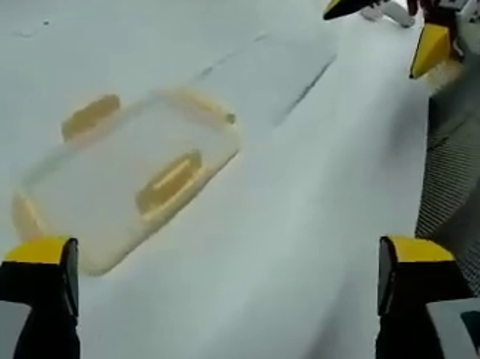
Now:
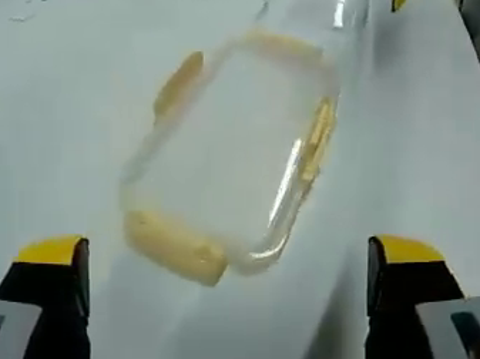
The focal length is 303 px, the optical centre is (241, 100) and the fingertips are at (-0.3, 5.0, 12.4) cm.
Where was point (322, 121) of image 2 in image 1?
[178, 173]
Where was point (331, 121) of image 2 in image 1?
[199, 176]
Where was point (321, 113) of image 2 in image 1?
[179, 165]
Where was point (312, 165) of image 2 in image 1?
[162, 210]
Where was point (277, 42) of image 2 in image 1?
[196, 101]
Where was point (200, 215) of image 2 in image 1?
[66, 225]
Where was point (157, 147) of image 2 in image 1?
[57, 163]
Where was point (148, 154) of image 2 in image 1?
[49, 167]
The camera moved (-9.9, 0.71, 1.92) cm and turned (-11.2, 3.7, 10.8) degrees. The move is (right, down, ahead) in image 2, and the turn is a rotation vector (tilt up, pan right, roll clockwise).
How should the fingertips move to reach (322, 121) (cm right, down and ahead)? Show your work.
Same point in image 1: (178, 173)
Lens distortion: small
Corrected for the turn = (178, 173) rotated by (11.2, -3.7, -10.8) degrees = (169, 125)
Disparity in x = 169 - 322 = -153 px
Pixels from centre = 169 - 241 = -72 px
Depth = (focal length * move right - pixels from centre * move ahead) / disparity = (303 * (-9.9) - (-72) * 1.92) / (-153) = (-2999.7 - (-138.24)) / (-153) = -2861.46 / (-153) = 18.7 cm
Right of the camera ~ 5.2 cm
Down from the camera ~ 1.4 cm
Offset = (right, down, depth) - fingertips = (5.2, 1.4, 18.7) - (-0.3, 5.0, 12.4) = (5.5, -3.6, 6.3) cm
Would the fingertips close on that exact spot? no
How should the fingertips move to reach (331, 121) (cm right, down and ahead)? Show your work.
Same point in image 1: (199, 176)
Lens distortion: small
Corrected for the turn = (199, 176) rotated by (11.2, -3.7, -10.8) degrees = (190, 124)
Disparity in x = 190 - 331 = -141 px
Pixels from centre = 190 - 241 = -51 px
Depth = (focal length * move right - pixels from centre * move ahead) / disparity = (303 * (-9.9) - (-51) * 1.92) / (-141) = (-2999.7 - (-97.92)) / (-141) = -2901.78 / (-141) = 20.6 cm
Right of the camera ~ 6.3 cm
Down from the camera ~ 1.5 cm
Offset = (right, down, depth) - fingertips = (6.3, 1.5, 20.6) - (-0.3, 5.0, 12.4) = (6.6, -3.5, 8.2) cm
Would the fingertips close on that exact spot? no
